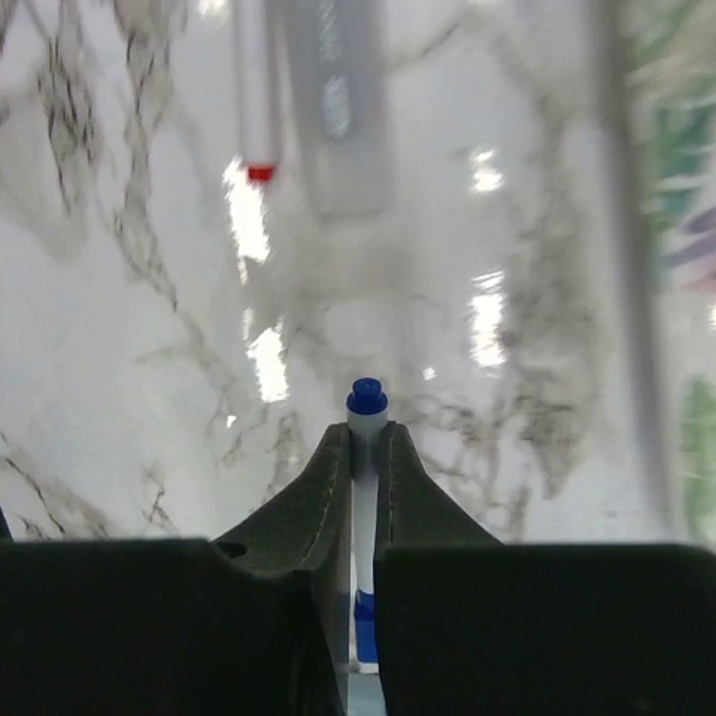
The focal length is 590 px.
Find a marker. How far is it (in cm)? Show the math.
Position in the image: (257, 60)
Opposite edges: (238, 92), (278, 90)
Apparent size = √((278 − 238)² + (92 − 90)²) = 40 px
Real size ≈ 1.1 cm
Distance = focal length × real size ÷ apparent size = 590 × 1.1 ÷ 40 = 16.2 cm
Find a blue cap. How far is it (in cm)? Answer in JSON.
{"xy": [366, 399], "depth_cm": 13.6}
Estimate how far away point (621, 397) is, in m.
0.20
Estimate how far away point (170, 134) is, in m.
0.17
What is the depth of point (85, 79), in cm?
15.9
